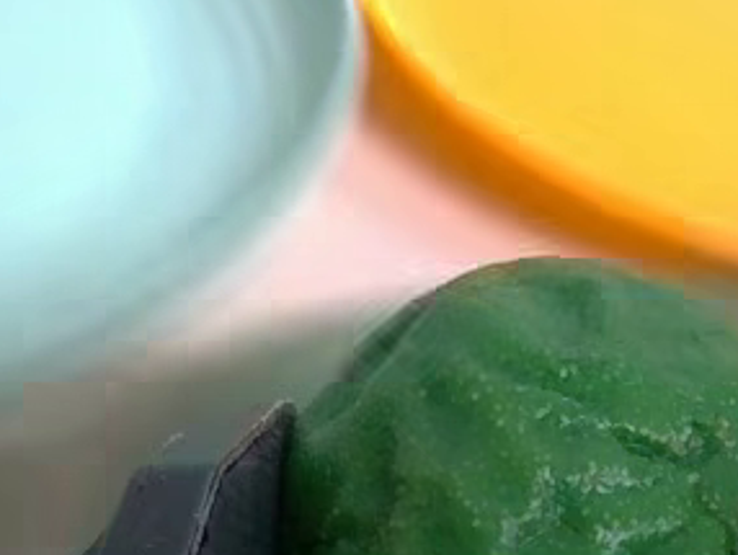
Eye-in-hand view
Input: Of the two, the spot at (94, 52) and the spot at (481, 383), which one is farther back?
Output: the spot at (94, 52)
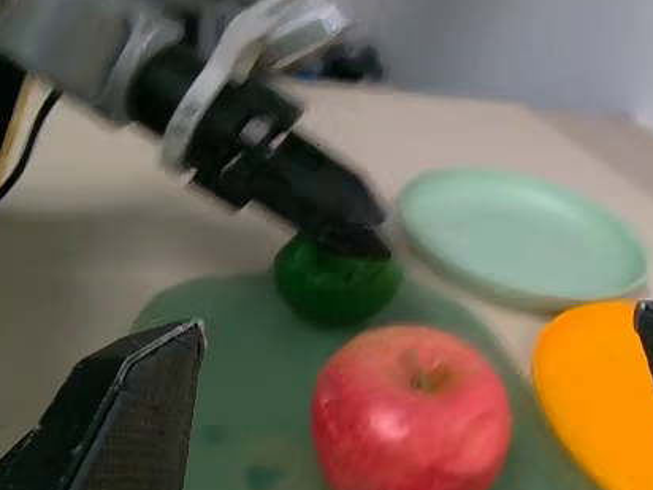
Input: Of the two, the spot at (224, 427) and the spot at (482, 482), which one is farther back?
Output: the spot at (224, 427)
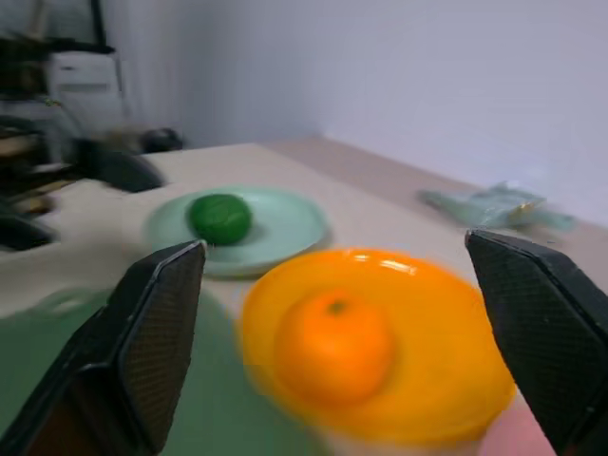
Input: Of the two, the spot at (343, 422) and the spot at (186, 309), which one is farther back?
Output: the spot at (343, 422)
